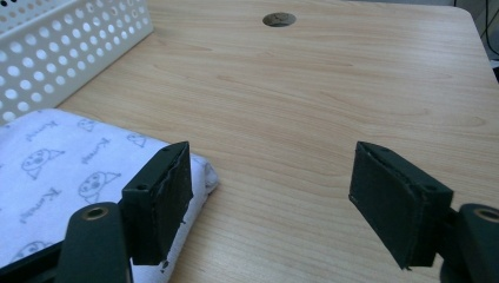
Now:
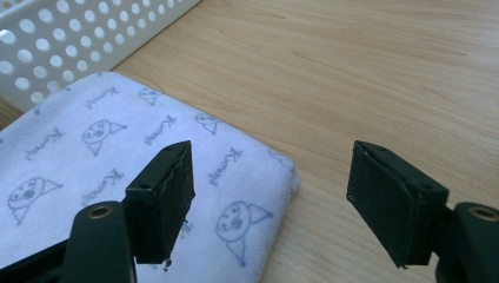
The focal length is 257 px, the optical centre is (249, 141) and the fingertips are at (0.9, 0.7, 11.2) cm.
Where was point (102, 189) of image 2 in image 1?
[40, 205]
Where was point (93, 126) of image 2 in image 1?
[33, 155]
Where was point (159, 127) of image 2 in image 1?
[95, 149]
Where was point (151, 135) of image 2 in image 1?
[87, 155]
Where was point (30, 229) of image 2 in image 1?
out of view
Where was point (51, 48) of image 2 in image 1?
out of view
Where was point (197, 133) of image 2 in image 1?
[128, 148]
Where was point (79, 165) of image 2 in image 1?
[18, 189]
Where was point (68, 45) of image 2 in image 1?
[8, 89]
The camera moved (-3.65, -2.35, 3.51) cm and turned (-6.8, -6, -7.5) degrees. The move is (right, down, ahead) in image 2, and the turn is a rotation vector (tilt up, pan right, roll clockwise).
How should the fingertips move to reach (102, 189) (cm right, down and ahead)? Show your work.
Match in image 1: (40, 205)
Lens distortion: small
Corrected for the turn = (40, 205) rotated by (6.8, 6, 7.5) degrees = (80, 146)
Shift in y = 146 − 189 = -43 px
Pixels from centre = 146 − 141 = 5 px
Depth = (focal length × move down − pixels from centre × move ahead) ÷ shift = (257 × (-2.35) − 5 × 3.51) ÷ (-43) = (-603.95 − 17.55) ÷ (-43) = -621.5 ÷ (-43) = 14.5 cm
Right of the camera = (x − centre x) × depth ÷ focal length = (102 − 249) × 14.5 ÷ 257 = -8.3 cm
Down from the camera = (y − centre y) × depth ÷ focal length = (189 − 141) × 14.5 ÷ 257 = 2.7 cm
Offset = (right, down, depth) − fingertips = (-8.3, 2.7, 14.5) − (0.9, 0.7, 11.2) = (-9.2, 2.0, 3.3) cm
Between the fingers? no
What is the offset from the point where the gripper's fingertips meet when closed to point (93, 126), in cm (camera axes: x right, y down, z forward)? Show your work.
Match in image 1: (33, 155)
Lens distortion: small
Corrected for the turn = (33, 155) rotated by (6.8, 6, 7.5) degrees = (76, 100)
Shift in y = 100 − 126 = -26 px
Pixels from centre = 100 − 141 = -41 px
Depth = (focal length × move down − pixels from centre × move ahead) ÷ shift = (257 × (-2.35) − (-41) × 3.51) ÷ (-26) = (-603.95 − (-143.91)) ÷ (-26) = -460.04 ÷ (-26) = 17.7 cm
Right of the camera = (x − centre x) × depth ÷ focal length = (93 − 249) × 17.7 ÷ 257 = -10.7 cm
Down from the camera = (y − centre y) × depth ÷ focal length = (126 − 141) × 17.7 ÷ 257 = -1.0 cm
Offset = (right, down, depth) − fingertips = (-10.7, -1.0, 17.7) − (0.9, 0.7, 11.2) = (-11.6, -1.7, 6.5) cm
Between the fingers? no
